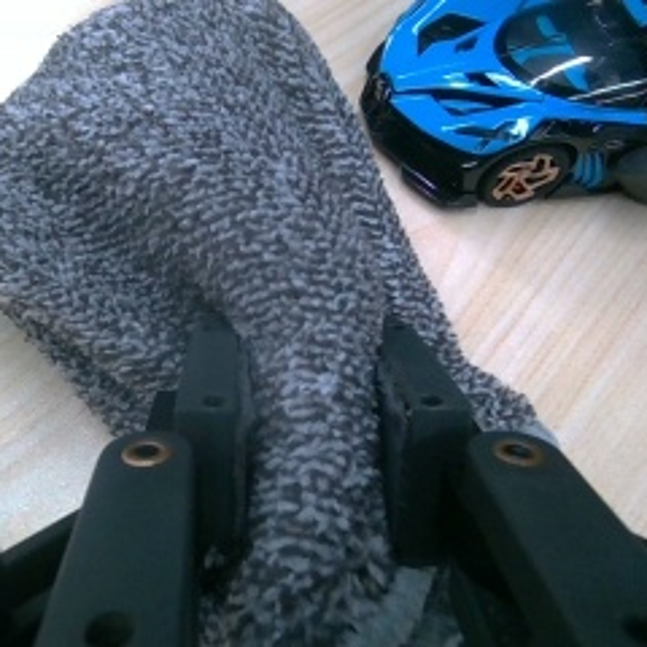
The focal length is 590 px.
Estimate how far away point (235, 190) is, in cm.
9.3
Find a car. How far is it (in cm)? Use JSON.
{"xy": [537, 101], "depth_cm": 14.8}
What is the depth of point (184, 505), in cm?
6.1
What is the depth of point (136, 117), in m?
0.097
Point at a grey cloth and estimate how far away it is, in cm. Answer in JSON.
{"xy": [160, 195], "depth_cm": 9.3}
